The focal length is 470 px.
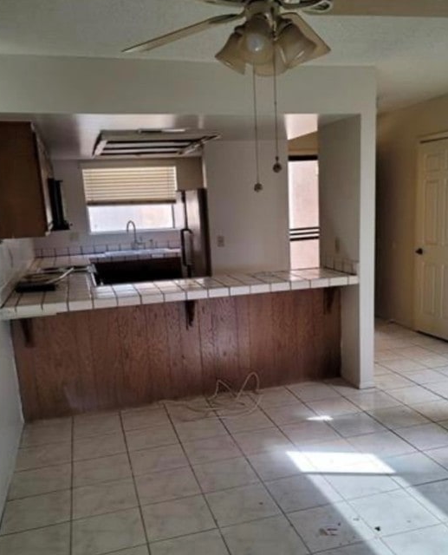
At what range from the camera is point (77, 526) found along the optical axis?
89.9 inches

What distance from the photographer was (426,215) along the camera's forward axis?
192 inches

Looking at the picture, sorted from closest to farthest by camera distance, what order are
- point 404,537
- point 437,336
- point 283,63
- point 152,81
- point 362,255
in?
1. point 283,63
2. point 404,537
3. point 152,81
4. point 362,255
5. point 437,336

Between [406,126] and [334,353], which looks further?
[406,126]

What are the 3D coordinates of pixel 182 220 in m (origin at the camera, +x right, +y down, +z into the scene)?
(-0.52, -0.72, 6.00)

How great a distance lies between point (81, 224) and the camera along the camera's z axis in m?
6.10

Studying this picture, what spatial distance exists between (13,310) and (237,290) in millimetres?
1474

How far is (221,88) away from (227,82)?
6 cm

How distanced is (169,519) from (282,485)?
61cm

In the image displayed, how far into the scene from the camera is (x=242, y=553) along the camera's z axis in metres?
2.04

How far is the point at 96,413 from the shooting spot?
11.6ft

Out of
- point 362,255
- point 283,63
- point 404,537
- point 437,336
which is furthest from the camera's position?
point 437,336

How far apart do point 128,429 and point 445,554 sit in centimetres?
204

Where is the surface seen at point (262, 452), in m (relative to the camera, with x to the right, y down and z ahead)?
(0.23, 1.05, 2.86)

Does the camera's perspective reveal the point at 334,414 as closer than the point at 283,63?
No

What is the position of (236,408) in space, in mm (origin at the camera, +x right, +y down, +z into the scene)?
(90, 964, 3487)

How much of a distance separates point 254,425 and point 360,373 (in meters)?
1.03

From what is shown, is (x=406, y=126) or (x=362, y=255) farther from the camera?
(x=406, y=126)

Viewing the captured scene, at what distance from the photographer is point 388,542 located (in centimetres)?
205

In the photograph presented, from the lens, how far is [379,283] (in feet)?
19.1

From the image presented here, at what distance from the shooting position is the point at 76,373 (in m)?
3.49

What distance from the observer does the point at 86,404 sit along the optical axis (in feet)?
11.6

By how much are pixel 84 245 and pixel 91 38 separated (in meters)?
3.87
